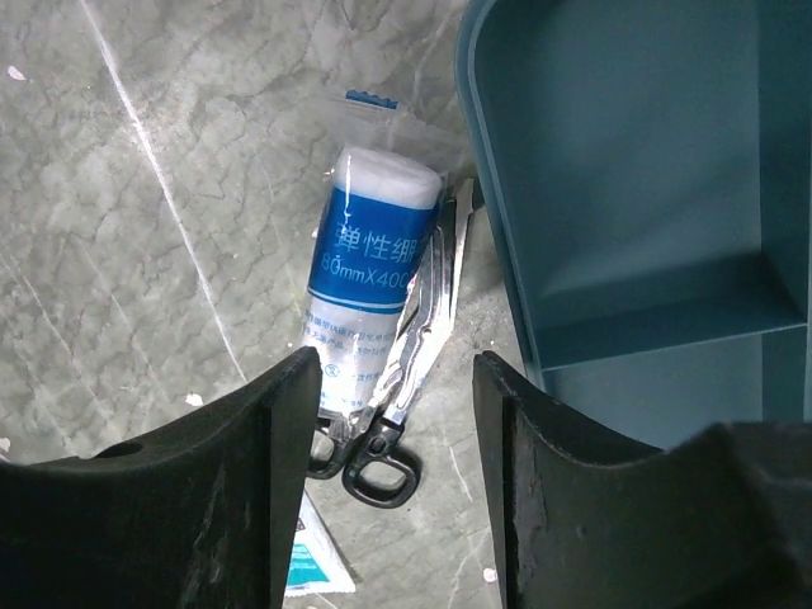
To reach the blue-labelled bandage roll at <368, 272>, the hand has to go left.
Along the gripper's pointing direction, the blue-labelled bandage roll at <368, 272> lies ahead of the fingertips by 14 mm.
